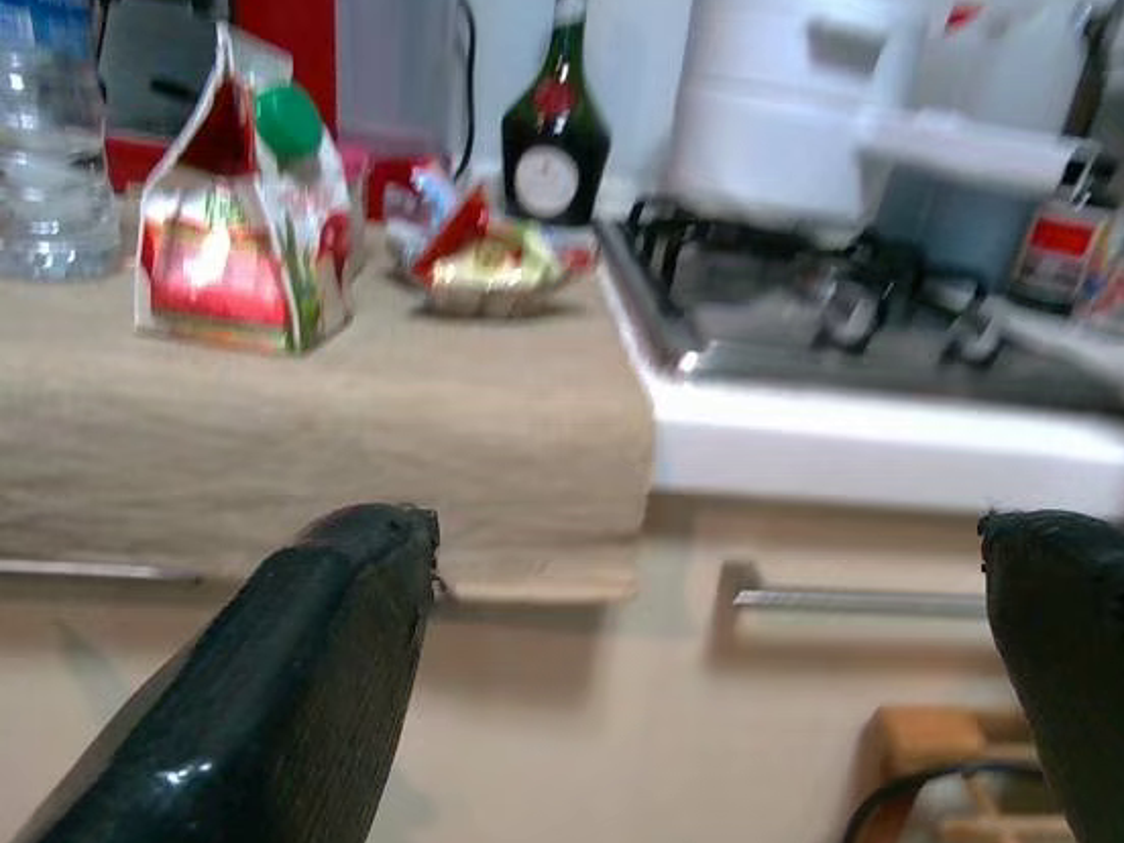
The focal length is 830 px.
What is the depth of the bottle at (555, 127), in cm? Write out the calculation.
Actual span ≈ 17.0 cm
Opposite edges: (555, 19), (555, 222)
Span in pixels = 222 - 19 = 203 px
Distance from the camera = focal length · actual span / span in pixels = 830 · 17.0 / 203 = 69.5 cm
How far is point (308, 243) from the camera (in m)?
0.346
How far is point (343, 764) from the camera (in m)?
0.072
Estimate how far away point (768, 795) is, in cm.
46.1
